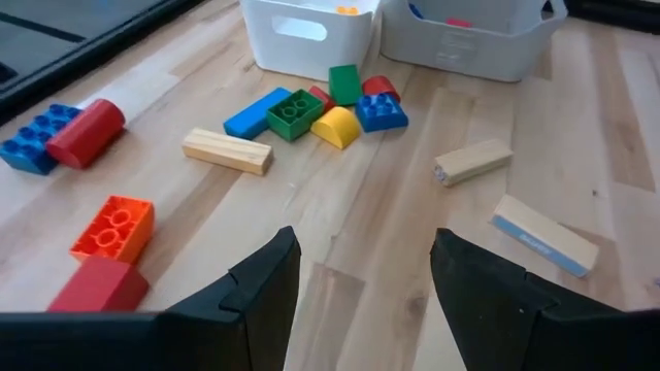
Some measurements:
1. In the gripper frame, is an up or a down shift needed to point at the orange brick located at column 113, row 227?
Go down.
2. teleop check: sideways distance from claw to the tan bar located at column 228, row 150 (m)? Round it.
Roughly 0.10 m to the left.
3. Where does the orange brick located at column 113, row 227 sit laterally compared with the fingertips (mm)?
I'd say 162 mm to the left.
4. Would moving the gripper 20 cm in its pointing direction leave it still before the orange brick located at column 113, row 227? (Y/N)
N
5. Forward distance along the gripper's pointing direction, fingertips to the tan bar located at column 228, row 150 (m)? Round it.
I'd say 0.18 m.
